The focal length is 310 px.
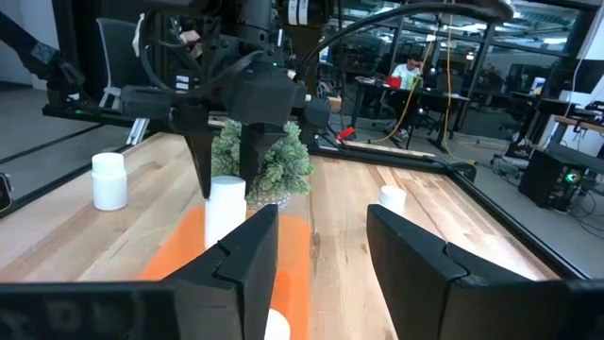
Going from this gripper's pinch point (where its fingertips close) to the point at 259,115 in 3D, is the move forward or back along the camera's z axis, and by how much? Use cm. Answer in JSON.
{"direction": "forward", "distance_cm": 11.8}

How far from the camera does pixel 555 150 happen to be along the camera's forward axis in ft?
10.367

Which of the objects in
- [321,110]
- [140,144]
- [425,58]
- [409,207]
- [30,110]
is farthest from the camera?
[425,58]

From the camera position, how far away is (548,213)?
9.377 ft

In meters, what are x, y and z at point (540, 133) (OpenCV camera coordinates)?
(2.851, -0.420, 3.608)

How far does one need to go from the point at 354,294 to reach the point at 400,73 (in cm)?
376.8

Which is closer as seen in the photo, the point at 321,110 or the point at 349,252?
the point at 321,110

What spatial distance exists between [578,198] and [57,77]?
424.8cm

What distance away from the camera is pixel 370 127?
4197 mm

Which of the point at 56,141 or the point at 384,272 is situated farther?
the point at 56,141

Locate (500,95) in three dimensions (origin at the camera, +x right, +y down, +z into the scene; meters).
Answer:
(2.817, -1.026, 4.276)

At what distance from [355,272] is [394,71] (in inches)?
147.54

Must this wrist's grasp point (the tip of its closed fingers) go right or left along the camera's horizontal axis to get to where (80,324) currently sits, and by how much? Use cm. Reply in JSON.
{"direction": "left", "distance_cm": 3.5}

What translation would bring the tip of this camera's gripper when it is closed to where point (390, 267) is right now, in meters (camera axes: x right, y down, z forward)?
(0.015, 0.010, -0.022)

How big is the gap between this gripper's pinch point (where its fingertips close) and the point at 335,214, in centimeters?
39.8

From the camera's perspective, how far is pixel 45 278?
0.294m

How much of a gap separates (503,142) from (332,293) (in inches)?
205.16

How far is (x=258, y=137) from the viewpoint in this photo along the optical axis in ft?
0.978

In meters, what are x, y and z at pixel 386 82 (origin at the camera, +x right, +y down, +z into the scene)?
(1.049, -1.047, 3.719)

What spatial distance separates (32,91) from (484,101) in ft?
20.078

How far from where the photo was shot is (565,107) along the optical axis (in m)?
3.434

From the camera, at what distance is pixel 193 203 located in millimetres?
466

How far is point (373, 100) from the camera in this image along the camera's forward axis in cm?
409.4

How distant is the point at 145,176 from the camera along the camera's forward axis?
524 millimetres

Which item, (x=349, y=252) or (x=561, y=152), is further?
(x=561, y=152)

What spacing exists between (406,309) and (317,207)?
0.438 m

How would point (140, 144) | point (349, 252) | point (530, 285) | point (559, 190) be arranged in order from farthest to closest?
1. point (559, 190)
2. point (140, 144)
3. point (349, 252)
4. point (530, 285)
